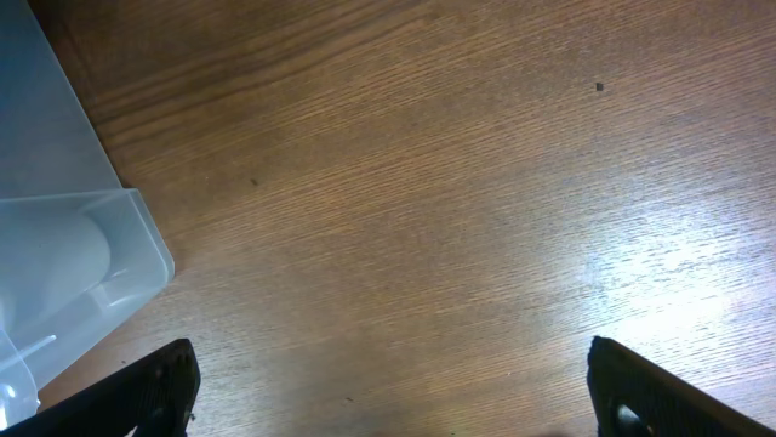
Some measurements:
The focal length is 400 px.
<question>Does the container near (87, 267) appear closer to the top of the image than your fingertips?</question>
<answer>Yes.</answer>
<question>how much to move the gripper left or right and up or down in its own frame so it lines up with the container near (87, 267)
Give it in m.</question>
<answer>The in-plane displacement from the gripper axis to the container near (87, 267) amounts to 0.187 m left and 0.059 m down.</answer>
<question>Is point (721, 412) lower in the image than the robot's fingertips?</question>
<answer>Yes.</answer>
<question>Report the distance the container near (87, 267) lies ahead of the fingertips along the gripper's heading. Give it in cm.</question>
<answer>For the fingertips to be even with the container near (87, 267), the arm must advance 13.6 cm.</answer>
